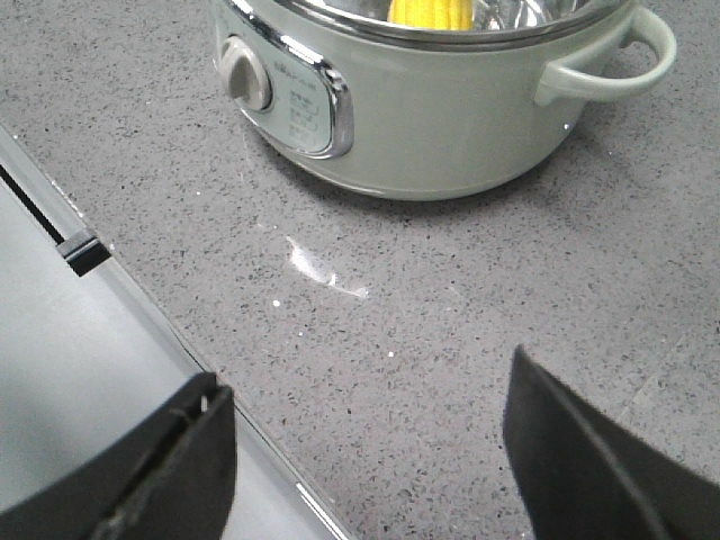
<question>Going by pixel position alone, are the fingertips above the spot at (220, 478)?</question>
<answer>Yes</answer>
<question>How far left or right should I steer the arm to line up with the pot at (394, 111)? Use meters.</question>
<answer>right: 0.014</answer>
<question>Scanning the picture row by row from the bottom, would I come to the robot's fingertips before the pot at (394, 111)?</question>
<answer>Yes</answer>
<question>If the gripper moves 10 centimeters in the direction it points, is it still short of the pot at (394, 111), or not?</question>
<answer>Yes</answer>
